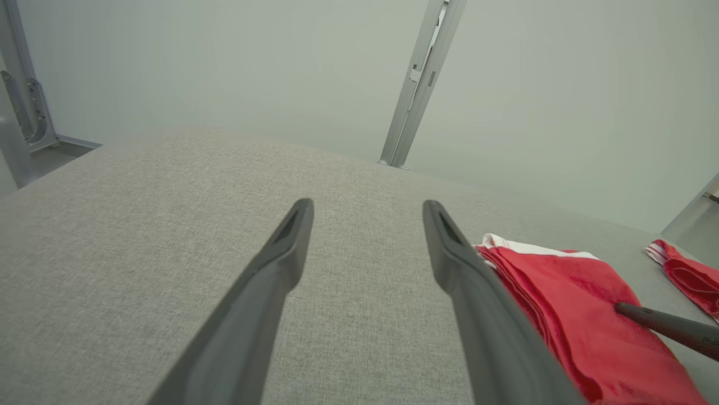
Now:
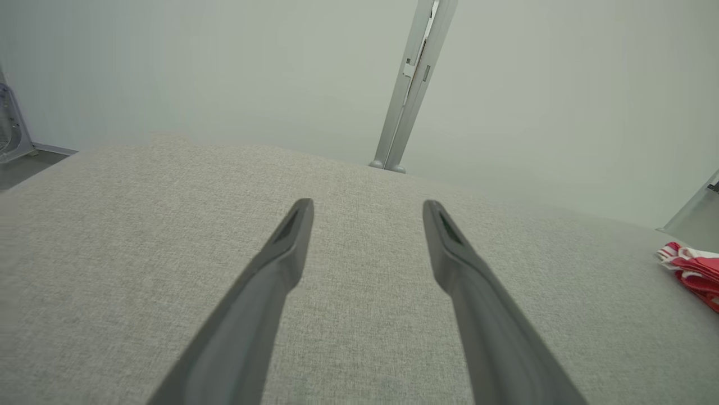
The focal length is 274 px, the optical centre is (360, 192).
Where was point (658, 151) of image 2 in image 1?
[654, 157]
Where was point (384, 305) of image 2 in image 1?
[389, 275]
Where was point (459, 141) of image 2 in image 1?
[461, 143]
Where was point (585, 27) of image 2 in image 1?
[583, 38]
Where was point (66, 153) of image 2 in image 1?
[89, 145]
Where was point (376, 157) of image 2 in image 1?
[382, 157]
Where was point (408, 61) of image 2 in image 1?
[414, 66]
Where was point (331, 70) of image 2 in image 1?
[342, 73]
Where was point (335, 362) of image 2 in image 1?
[347, 315]
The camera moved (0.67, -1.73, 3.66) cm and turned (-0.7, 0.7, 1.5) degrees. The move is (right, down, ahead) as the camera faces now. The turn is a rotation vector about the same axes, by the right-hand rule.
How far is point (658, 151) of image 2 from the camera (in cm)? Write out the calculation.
In image 1: (654, 157)
Lens distortion: too large to triangulate
Depth by eye: about 73.0 cm
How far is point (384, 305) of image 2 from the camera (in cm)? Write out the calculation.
In image 1: (389, 275)
Lens distortion: small
Corrected for the turn = (389, 275) rotated by (0.7, -0.7, -1.5) degrees = (388, 271)
Parallax in y = 271 - 305 = -34 px
Pixels from centre = 271 - 192 = 79 px
Depth = (focal length * move down - pixels from centre * move ahead) / parallax = (274 * (-1.73) - 79 * 3.66) / (-34) = (-474.02 - 289.14) / (-34) = -763.16 / (-34) = 22.4 cm
